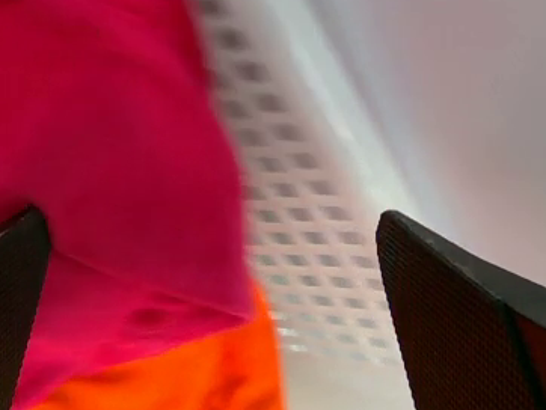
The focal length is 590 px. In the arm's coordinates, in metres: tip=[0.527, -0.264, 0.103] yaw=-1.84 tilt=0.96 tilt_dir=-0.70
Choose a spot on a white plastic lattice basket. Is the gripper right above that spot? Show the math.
White plastic lattice basket: pixel (323, 177)
Where the gripper would land: (204, 215)
Offset right in the image ≈ 0.041 m
Offset up in the image ≈ 0.008 m
Image right, in the arm's axes = (cos(yaw), sin(yaw)) = (cos(-1.84), sin(-1.84)) = (-0.266, -0.964)
Image up, in the arm's axes = (-sin(yaw), cos(yaw)) = (0.964, -0.266)
Move = offset right · image right + offset up · image up = 0.041 · (-0.266, -0.964) + 0.008 · (0.964, -0.266) = (-0.003, -0.042) m
Target = tip + move = (0.527, -0.264) + (-0.003, -0.042) = (0.524, -0.306) m
Length of the move = √((-0.003)² + (-0.042)²) = 0.042 m
Lined up (within 0.02 m)? 0.042 ≥ 0.02, so no
